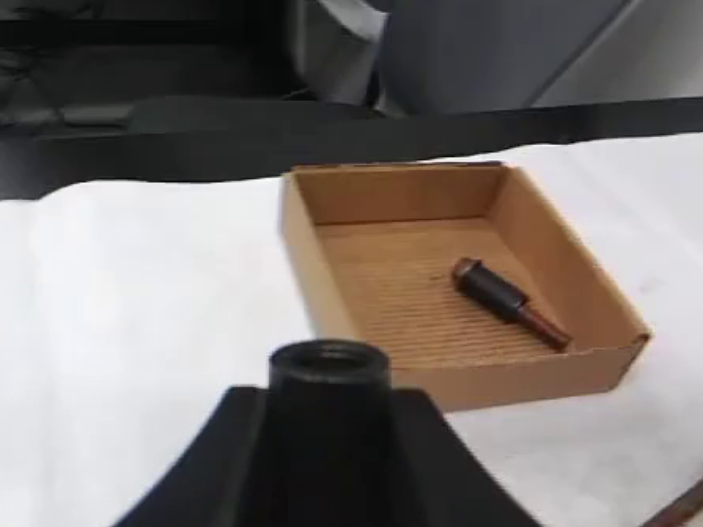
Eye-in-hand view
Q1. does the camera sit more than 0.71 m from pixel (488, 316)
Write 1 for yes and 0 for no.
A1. 0

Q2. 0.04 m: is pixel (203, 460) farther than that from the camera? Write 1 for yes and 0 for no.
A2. 1

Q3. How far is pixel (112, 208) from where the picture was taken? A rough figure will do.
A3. The distance from the camera to pixel (112, 208) is 0.44 m.

